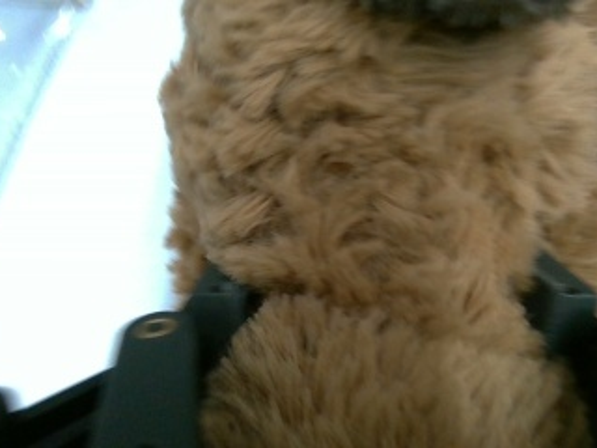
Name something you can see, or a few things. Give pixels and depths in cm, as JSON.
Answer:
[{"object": "brown fur", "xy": [381, 187], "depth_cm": 7.9}]

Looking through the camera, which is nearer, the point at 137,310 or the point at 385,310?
the point at 385,310

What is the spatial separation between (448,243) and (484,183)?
0.015 metres

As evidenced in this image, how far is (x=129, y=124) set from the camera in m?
0.218

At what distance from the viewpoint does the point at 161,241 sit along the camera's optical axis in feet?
0.642

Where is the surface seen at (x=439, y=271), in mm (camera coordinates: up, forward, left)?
(-9, 73, -26)

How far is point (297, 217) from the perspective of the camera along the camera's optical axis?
0.268 ft

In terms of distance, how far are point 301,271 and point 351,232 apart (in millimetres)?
12

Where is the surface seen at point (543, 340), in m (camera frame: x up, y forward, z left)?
(-0.022, 0.071, -0.046)

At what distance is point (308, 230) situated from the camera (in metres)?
0.080

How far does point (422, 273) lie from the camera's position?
0.241 ft

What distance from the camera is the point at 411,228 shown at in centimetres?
7.6

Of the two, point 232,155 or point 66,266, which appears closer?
point 232,155

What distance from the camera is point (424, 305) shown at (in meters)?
0.072

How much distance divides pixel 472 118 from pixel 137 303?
0.163 metres

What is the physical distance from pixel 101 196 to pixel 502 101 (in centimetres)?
18.8

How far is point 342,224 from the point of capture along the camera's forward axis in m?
0.079

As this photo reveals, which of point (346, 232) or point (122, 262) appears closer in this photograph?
point (346, 232)
